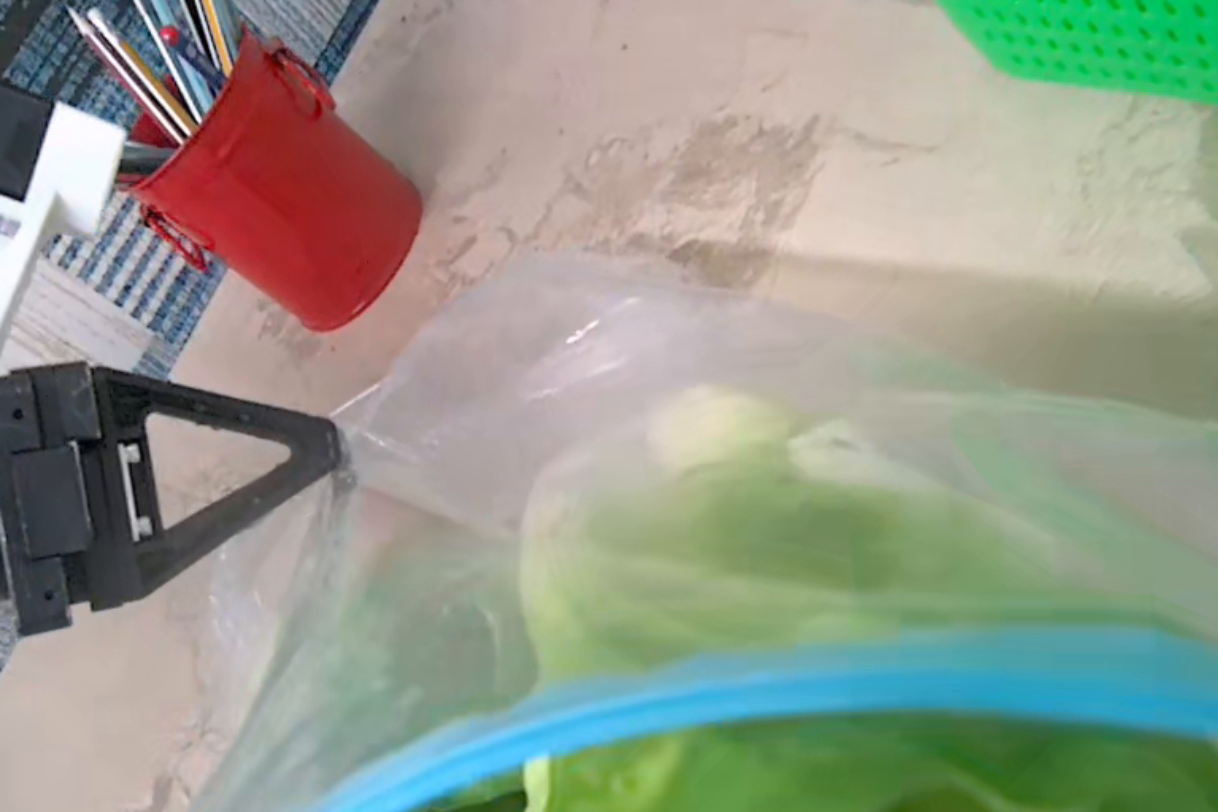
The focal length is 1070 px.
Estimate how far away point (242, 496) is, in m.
0.35
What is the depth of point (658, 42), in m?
0.49
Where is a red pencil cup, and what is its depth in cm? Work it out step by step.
Location: (272, 194)
Endpoints: (201, 124), (391, 278)
Apparent span = sqrt((391 - 201)**2 + (278 - 124)**2) = 245 px
True span ~ 11.2 cm
Depth = focal length * true span / apparent span = 1070 * 11.2 / 245 = 48.9 cm
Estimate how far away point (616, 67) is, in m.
0.50
